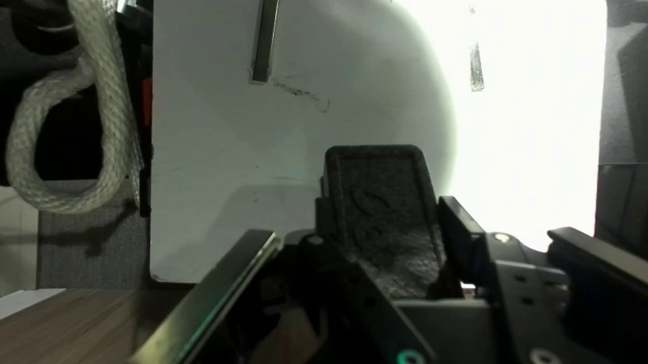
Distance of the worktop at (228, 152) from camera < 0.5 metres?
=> yep
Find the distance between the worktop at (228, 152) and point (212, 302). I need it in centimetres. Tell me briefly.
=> The worktop at (228, 152) and point (212, 302) are 16.4 centimetres apart.
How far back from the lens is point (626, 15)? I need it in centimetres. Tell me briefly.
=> The z-distance from the camera to point (626, 15) is 30.4 centimetres.
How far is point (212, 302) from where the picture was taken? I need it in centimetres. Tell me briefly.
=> The distance from the camera to point (212, 302) is 9.2 centimetres.
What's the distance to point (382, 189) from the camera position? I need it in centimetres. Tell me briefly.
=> The depth of point (382, 189) is 16.6 centimetres.
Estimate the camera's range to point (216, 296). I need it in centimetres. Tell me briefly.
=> Measured from the camera, point (216, 296) is 9.4 centimetres away.
